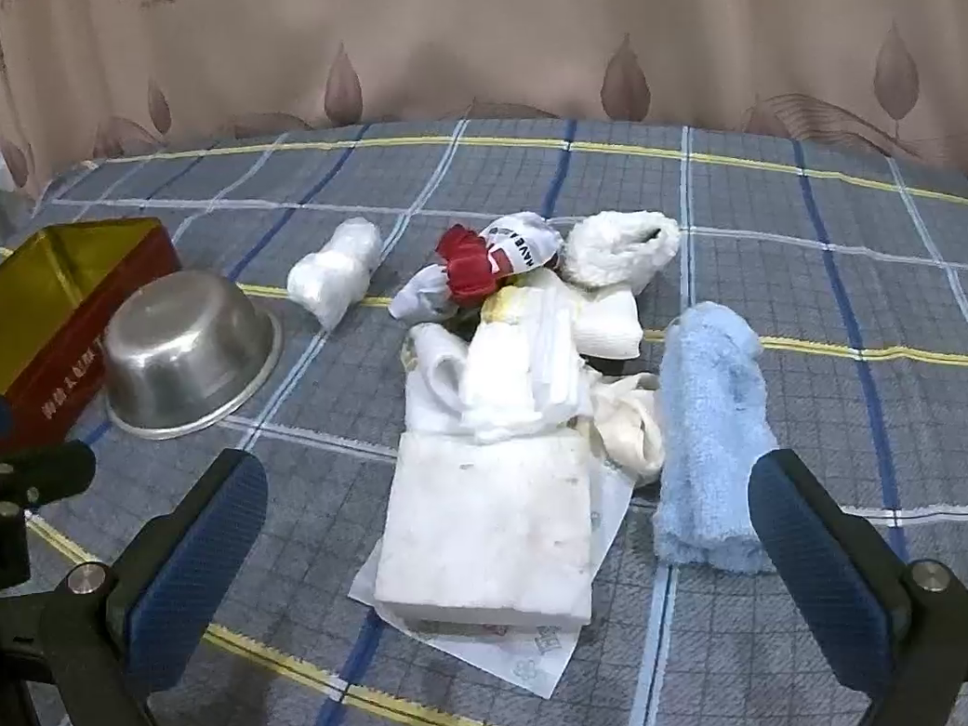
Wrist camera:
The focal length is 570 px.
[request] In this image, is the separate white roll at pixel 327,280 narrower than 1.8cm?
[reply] no
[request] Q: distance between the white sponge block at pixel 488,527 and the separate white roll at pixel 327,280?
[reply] about 19.4cm
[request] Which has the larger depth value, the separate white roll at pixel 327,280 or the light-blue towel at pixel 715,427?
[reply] the separate white roll
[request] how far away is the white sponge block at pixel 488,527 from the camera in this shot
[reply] about 17.9cm
